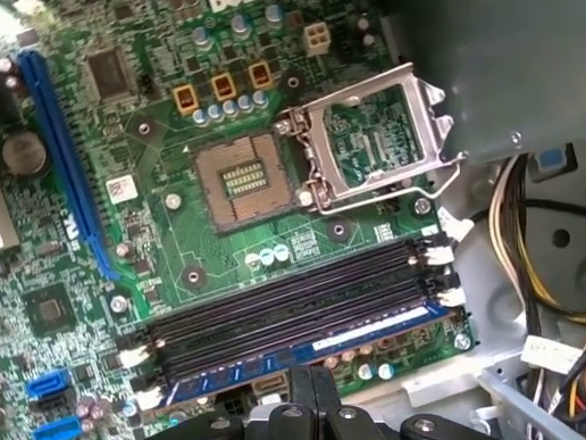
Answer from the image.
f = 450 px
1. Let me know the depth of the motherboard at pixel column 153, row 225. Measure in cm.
Its depth is about 21.7cm.
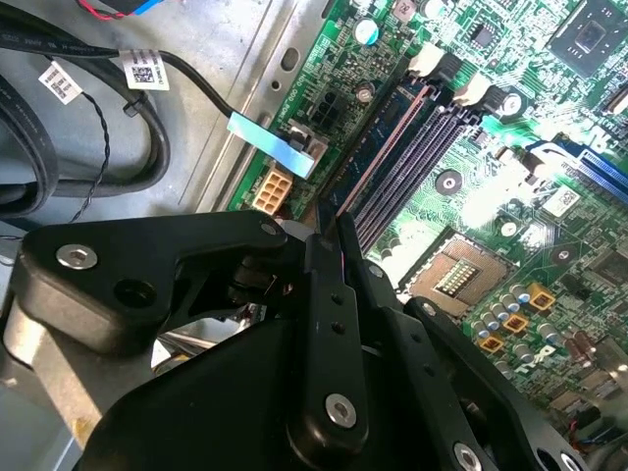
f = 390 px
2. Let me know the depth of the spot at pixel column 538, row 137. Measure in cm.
Its depth is about 16.3cm.
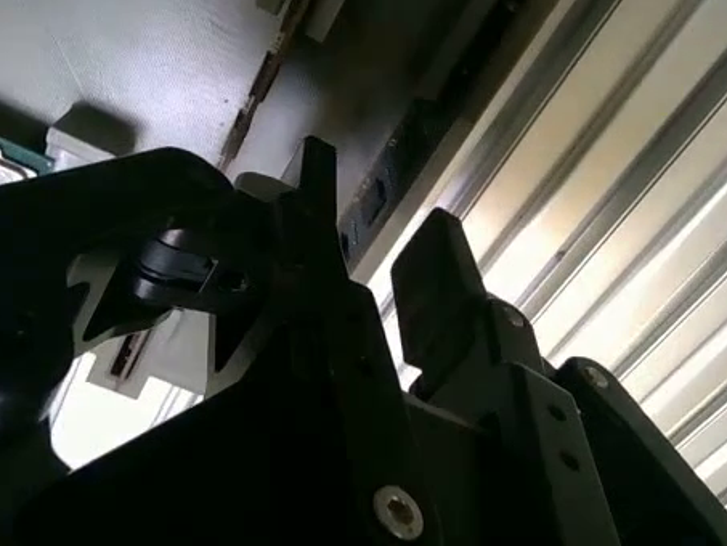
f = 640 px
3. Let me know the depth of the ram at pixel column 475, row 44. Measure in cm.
Its depth is about 12.3cm.
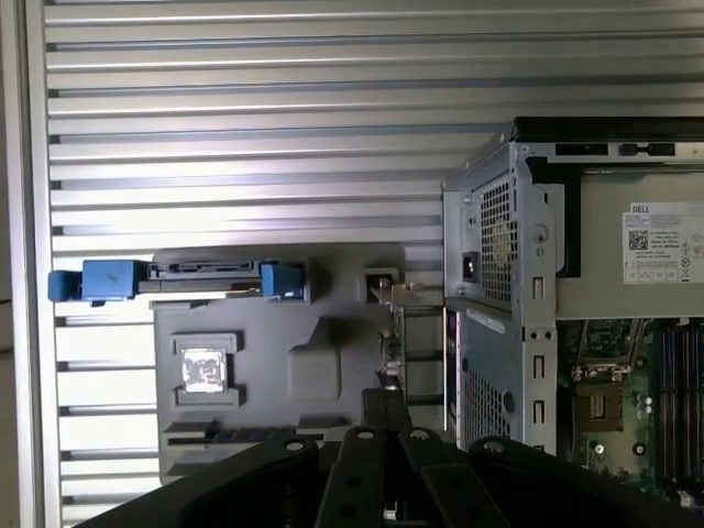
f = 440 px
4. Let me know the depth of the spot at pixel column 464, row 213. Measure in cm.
Its depth is about 35.6cm.
